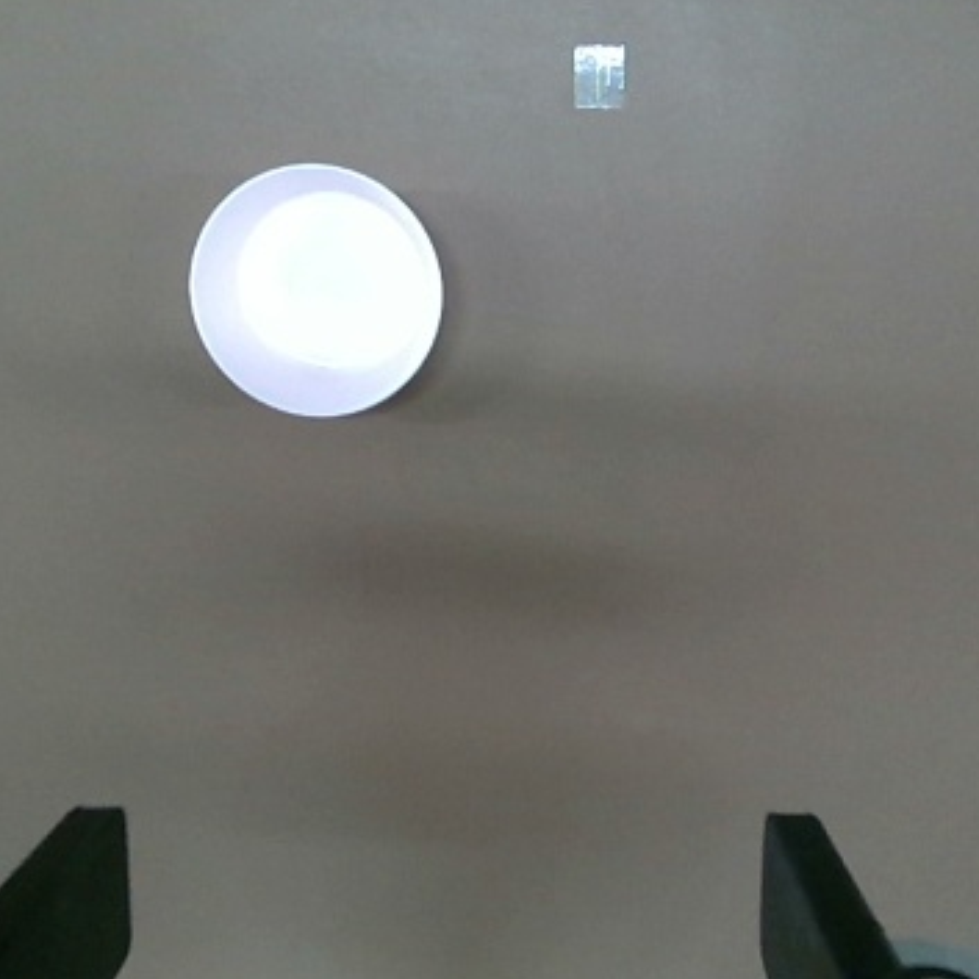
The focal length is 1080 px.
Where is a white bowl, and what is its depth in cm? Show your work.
Location: (317, 275)
Edges: (225, 198), (405, 379)
Size in pixels = √((405 − 225)² + (379 − 198)²) = 255 px
True size ≈ 12.3 cm
Distance from the camera = focal length × true size / size in pixels = 1080 × 12.3 / 255 = 52.1 cm
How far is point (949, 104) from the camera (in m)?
0.532
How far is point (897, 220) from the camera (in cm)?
54.4
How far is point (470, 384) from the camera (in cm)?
56.4
